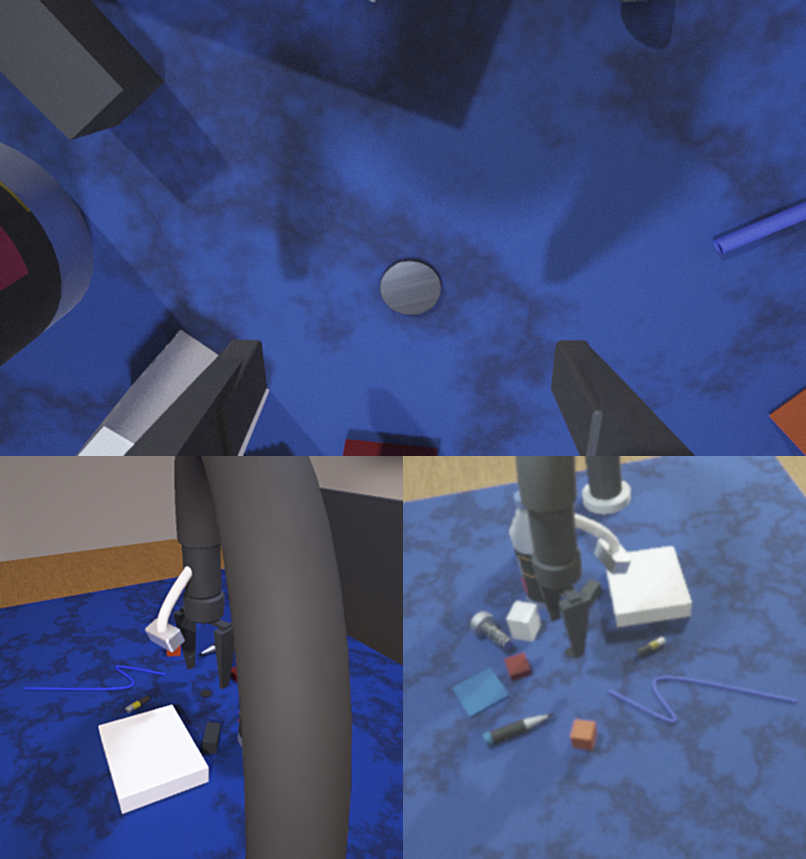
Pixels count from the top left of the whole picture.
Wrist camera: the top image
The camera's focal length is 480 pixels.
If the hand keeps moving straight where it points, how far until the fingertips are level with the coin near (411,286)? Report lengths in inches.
About 1.3 inches.

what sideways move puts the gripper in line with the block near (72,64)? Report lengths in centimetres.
That's 7.7 centimetres to the left.

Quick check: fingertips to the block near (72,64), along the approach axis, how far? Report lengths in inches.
0.5 inches ahead.

